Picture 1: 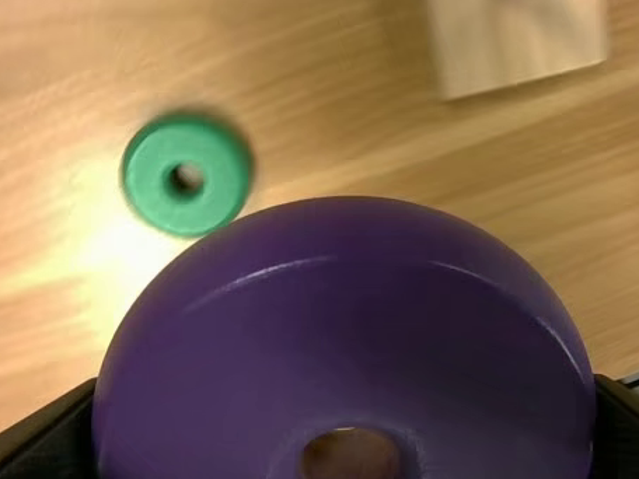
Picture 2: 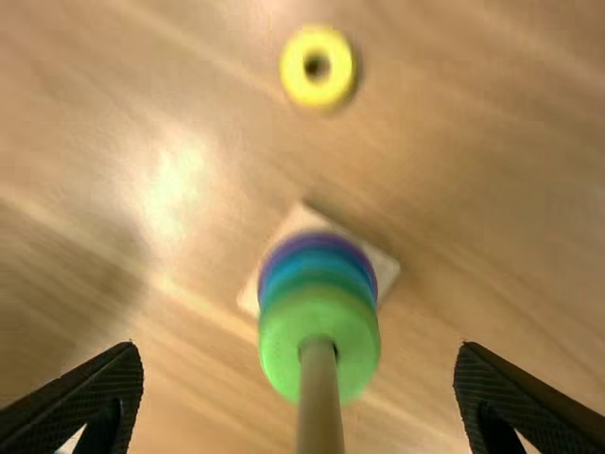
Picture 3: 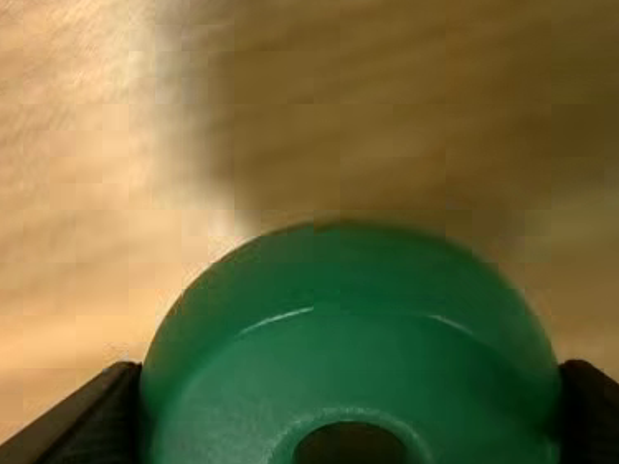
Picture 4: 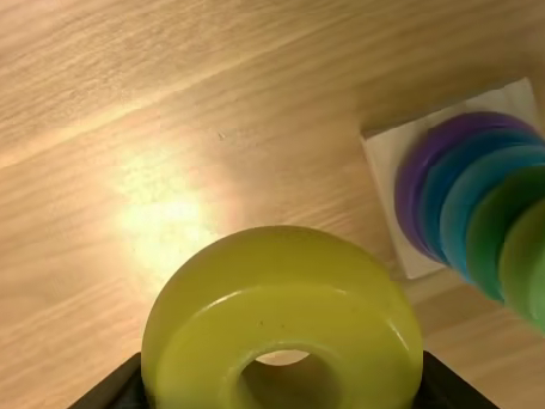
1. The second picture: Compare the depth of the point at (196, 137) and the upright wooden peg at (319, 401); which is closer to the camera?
The upright wooden peg at (319, 401).
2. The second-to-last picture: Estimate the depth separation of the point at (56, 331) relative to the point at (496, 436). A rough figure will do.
Roughly 6 centimetres.
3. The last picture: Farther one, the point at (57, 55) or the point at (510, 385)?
The point at (510, 385).
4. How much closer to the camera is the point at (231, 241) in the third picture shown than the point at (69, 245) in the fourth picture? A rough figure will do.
13 centimetres.
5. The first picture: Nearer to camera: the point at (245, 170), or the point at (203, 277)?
The point at (203, 277).
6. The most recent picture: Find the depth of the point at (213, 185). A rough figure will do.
Roughly 25 centimetres.
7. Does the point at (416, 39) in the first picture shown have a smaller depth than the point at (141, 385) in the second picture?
No.
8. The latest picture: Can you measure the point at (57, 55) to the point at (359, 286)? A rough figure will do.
Roughly 21 centimetres.
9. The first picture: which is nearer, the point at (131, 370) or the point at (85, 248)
The point at (131, 370).
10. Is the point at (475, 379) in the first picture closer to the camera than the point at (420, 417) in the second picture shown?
Yes.
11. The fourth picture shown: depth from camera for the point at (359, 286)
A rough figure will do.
Roughly 7 centimetres.
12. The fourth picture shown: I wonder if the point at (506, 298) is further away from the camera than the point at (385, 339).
Yes.
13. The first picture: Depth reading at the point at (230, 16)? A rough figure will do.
Roughly 25 centimetres.
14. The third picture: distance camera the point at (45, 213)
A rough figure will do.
Roughly 13 centimetres.
